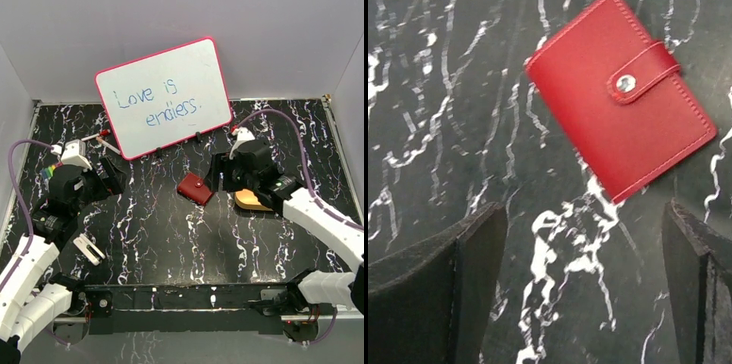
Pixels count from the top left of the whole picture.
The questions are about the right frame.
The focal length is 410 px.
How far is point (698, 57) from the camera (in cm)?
24.0
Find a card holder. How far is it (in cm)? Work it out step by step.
Position in the image: (618, 107)
Edge pixels: (569, 23), (669, 168)
Apparent size = √((669 - 569)² + (168 - 23)²) = 176 px
Real size ≈ 10.4 cm
Distance from the camera = focal length × real size / apparent size = 410 × 10.4 / 176 = 24.2 cm
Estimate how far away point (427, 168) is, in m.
0.317
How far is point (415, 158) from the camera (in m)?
0.319
